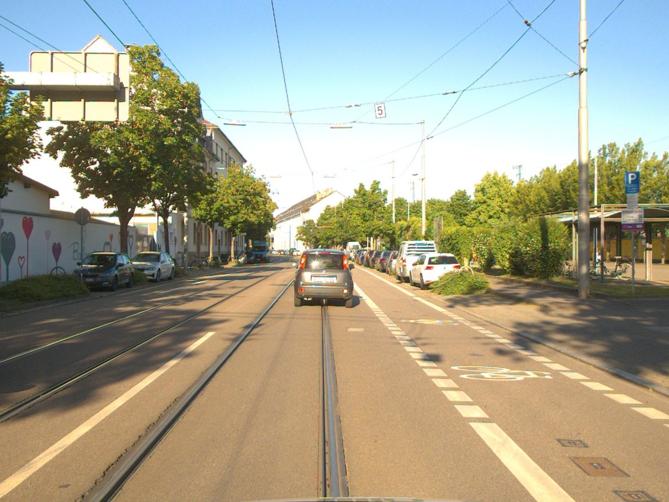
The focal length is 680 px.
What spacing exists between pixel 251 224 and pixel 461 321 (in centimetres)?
5815

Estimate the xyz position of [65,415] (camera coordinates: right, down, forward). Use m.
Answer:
(-2.53, 1.47, 6.34)

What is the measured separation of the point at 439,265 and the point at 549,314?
463 inches

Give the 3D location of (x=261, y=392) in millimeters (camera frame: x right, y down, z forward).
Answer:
(-786, 1444, 7244)

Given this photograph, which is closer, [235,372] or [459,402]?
[459,402]

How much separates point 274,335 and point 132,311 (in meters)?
6.72

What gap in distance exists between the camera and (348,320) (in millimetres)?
14726

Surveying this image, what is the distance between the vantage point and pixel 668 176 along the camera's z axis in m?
53.6

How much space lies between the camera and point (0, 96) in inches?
653

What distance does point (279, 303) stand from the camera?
19324mm

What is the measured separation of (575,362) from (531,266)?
17.9 m

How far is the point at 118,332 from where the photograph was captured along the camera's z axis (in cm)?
1269

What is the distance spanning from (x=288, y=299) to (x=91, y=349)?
1035 cm

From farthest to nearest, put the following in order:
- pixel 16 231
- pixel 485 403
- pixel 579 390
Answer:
pixel 16 231 > pixel 579 390 > pixel 485 403

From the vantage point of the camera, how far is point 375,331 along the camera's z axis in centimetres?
1277

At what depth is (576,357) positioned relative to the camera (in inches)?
413

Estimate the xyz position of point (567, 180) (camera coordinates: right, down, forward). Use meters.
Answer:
(22.82, -6.55, 66.10)

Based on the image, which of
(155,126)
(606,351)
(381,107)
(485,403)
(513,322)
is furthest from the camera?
(155,126)

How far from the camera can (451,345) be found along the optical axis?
37.5 feet

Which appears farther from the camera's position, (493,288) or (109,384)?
(493,288)

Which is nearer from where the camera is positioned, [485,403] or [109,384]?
[485,403]

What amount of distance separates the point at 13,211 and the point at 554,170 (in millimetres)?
60510

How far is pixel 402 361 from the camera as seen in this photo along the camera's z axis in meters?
9.53
